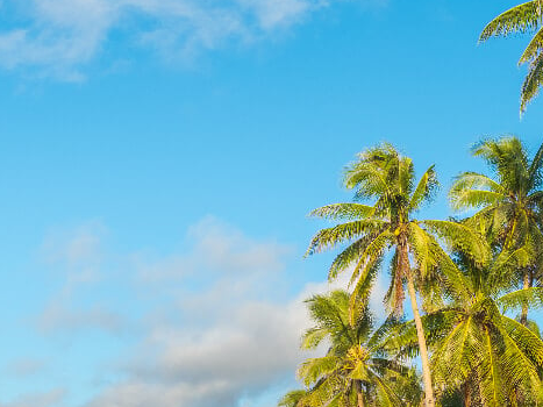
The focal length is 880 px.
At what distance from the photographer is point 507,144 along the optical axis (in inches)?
1216

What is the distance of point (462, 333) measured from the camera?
24.0 metres

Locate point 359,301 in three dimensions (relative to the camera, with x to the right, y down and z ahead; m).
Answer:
(2.73, 3.02, 26.63)

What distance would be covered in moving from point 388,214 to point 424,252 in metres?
2.03

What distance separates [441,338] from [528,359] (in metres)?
3.10

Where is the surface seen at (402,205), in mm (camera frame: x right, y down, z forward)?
(4019, 63, 26429)

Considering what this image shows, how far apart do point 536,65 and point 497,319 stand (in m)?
7.30

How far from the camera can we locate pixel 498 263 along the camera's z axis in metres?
26.0

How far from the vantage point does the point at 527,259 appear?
92.1ft

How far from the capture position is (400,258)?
26.3m

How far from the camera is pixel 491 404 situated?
955 inches

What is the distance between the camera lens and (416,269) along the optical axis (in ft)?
85.5

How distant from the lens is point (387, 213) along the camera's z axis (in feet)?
86.8

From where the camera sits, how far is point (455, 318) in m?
25.9

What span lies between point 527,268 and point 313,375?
10.6 m

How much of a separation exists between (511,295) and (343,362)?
11861 mm

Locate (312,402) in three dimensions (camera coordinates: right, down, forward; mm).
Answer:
(1725, 8325, 36202)
